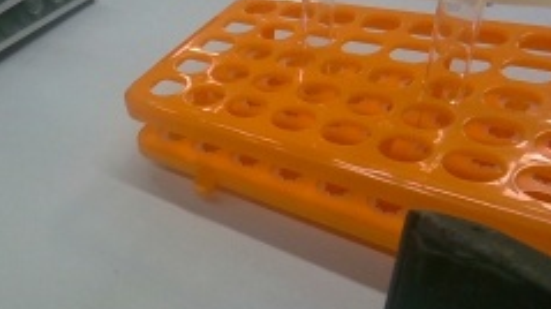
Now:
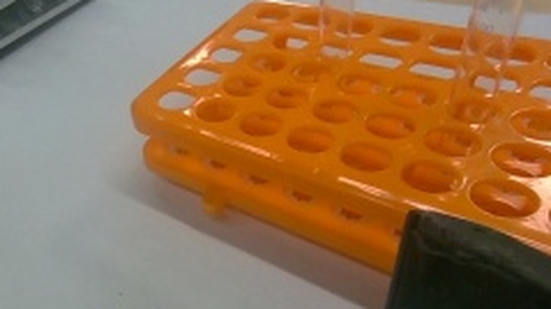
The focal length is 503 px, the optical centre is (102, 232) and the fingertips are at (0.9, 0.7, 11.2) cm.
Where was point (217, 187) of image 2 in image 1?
[208, 170]
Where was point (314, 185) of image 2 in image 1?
[300, 163]
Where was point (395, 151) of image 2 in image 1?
[373, 126]
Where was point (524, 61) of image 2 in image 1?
[495, 43]
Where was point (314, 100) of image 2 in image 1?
[298, 83]
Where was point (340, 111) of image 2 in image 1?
[322, 93]
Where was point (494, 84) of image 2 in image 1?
[465, 65]
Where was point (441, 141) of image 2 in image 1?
[419, 118]
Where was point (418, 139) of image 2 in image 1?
[395, 115]
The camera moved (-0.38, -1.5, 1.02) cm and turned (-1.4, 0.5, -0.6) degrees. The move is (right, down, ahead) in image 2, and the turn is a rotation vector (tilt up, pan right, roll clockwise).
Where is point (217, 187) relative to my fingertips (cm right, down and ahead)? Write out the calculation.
Same point in image 1: (208, 170)
Lens distortion: small
Corrected for the turn = (208, 170) rotated by (1.4, -0.5, 0.6) degrees = (204, 159)
Disparity in y = 159 − 187 = -28 px
Pixels from centre = 159 − 232 = -73 px
Depth = (focal length × move down − pixels from centre × move ahead) ÷ disparity = (503 × (-1.5) − (-73) × 1.02) ÷ (-28) = (-754.5 − (-74.46)) ÷ (-28) = -680.04 ÷ (-28) = 24.3 cm
Right of the camera = (x − centre x) × depth ÷ focal length = (217 − 102) × 24.3 ÷ 503 = 5.6 cm
Down from the camera = (y − centre y) × depth ÷ focal length = (187 − 232) × 24.3 ÷ 503 = -2.2 cm
Offset = (right, down, depth) − fingertips = (5.6, -2.2, 24.3) − (0.9, 0.7, 11.2) = (4.7, -2.9, 13.1) cm
Between the fingers? no
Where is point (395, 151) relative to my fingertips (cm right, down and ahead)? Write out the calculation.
Same point in image 1: (373, 126)
Lens distortion: small
Corrected for the turn = (373, 126) rotated by (1.4, -0.5, 0.6) degrees = (370, 116)
Disparity in y = 116 − 151 = -35 px
Pixels from centre = 116 − 232 = -116 px
Depth = (focal length × move down − pixels from centre × move ahead) ÷ disparity = (503 × (-1.5) − (-116) × 1.02) ÷ (-35) = (-754.5 − (-118.32)) ÷ (-35) = -636.18 ÷ (-35) = 18.2 cm
Right of the camera = (x − centre x) × depth ÷ focal length = (395 − 102) × 18.2 ÷ 503 = 10.6 cm
Down from the camera = (y − centre y) × depth ÷ focal length = (151 − 232) × 18.2 ÷ 503 = -2.9 cm
Offset = (right, down, depth) − fingertips = (10.6, -2.9, 18.2) − (0.9, 0.7, 11.2) = (9.7, -3.6, 7.0) cm
Between the fingers? no
